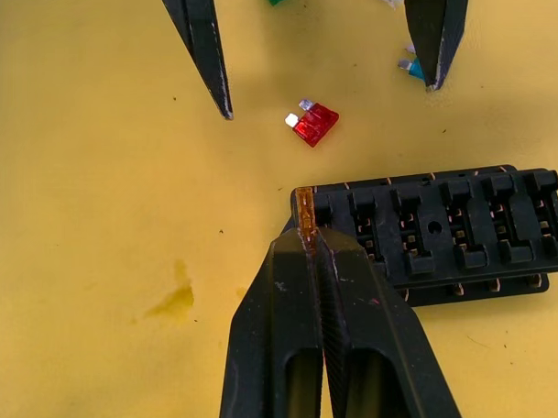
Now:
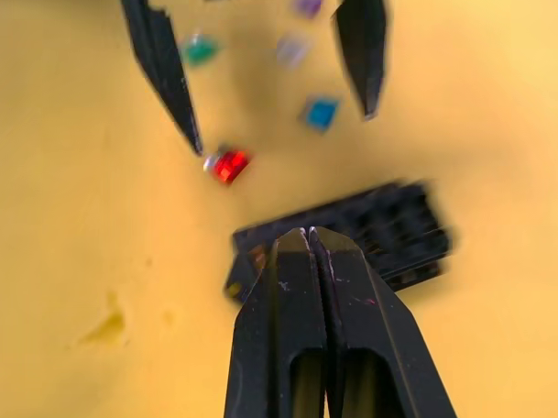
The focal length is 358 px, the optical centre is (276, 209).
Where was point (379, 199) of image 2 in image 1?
[484, 178]
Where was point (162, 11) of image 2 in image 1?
out of view
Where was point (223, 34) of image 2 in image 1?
out of view
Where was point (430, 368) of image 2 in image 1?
on the gripper
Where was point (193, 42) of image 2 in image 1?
out of view
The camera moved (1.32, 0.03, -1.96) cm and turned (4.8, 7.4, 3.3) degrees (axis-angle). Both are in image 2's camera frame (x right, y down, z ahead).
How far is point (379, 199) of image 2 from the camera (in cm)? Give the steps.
Match in image 1: (484, 178)
Lens distortion: small
Corrected for the turn = (484, 178) rotated by (-4.8, -7.4, -3.3) degrees = (424, 199)
Disparity in x = 424 - 379 = 45 px
Pixels from centre = 424 - 276 = 148 px
Depth = (focal length * move right - pixels from centre * move ahead) / disparity = (358 * 1.32 - 148 * (-1.96)) / 45 = (472.56 - (-290.08)) / 45 = 762.64 / 45 = 16.9 cm
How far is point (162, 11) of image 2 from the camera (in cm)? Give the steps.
Match in image 1: out of view, so can't triangulate
Estimated depth: about 12.9 cm
